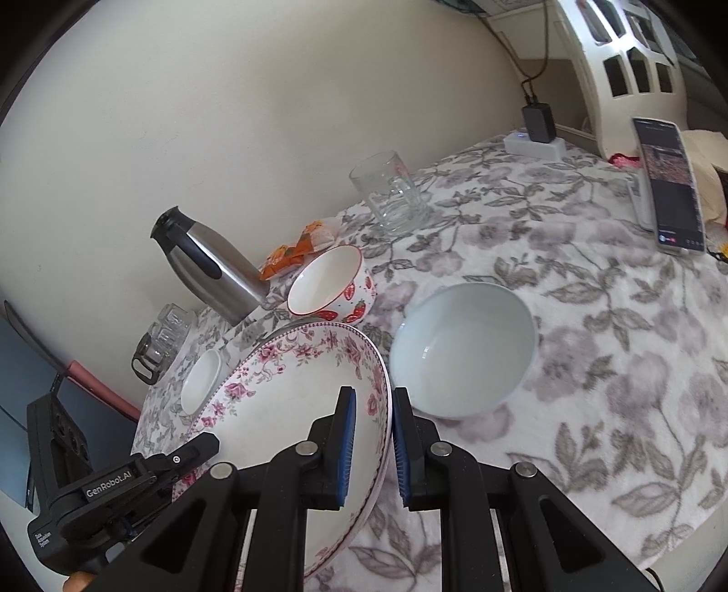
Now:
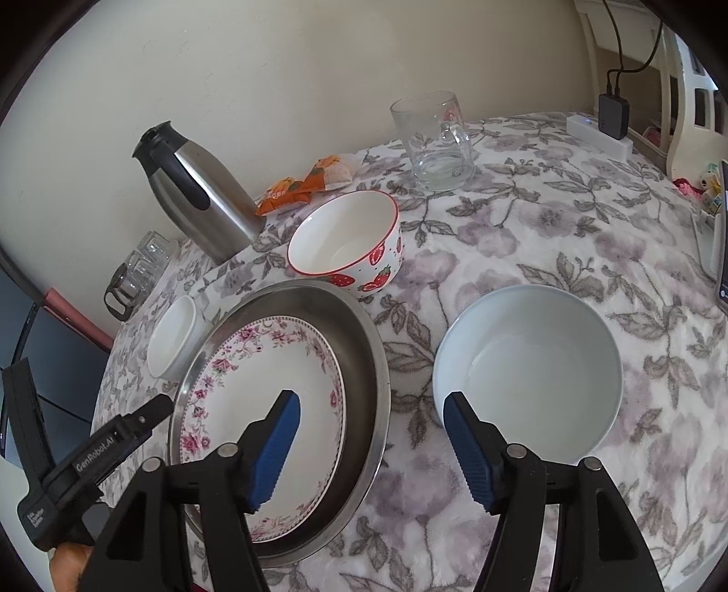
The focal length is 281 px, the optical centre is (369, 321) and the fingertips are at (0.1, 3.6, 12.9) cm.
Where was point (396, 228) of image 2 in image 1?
[362, 269]
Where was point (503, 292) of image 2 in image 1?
[436, 296]
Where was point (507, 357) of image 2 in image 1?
[452, 345]
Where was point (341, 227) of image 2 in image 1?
[326, 279]
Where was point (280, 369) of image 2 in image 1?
[306, 387]
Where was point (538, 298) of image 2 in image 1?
[468, 294]
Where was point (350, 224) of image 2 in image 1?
[333, 275]
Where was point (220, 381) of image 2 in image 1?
[233, 409]
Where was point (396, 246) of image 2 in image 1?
[365, 283]
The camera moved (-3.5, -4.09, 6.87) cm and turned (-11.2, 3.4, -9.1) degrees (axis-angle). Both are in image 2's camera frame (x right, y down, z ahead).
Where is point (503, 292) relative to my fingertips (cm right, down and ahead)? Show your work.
Same point in image 1: (436, 296)
Lens distortion: too large to triangulate
Estimated depth ≈ 16.3 cm
Right of the camera ≈ 8.5 cm
Down from the camera ≈ -1.8 cm
From the fingertips = (right, down, depth) - fingertips = (8.5, -1.8, 16.3) - (0.1, 3.6, 12.9) = (8.4, -5.4, 3.4) cm
Between the fingers? no
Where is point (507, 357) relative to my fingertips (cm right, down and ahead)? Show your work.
Same point in image 1: (452, 345)
Lens distortion: too large to triangulate
Estimated depth ≈ 17.0 cm
Right of the camera ≈ 9.2 cm
Down from the camera ≈ 2.4 cm
From the fingertips = (right, down, depth) - fingertips = (9.2, 2.4, 17.0) - (0.1, 3.6, 12.9) = (9.1, -1.2, 4.1) cm
Between the fingers? no
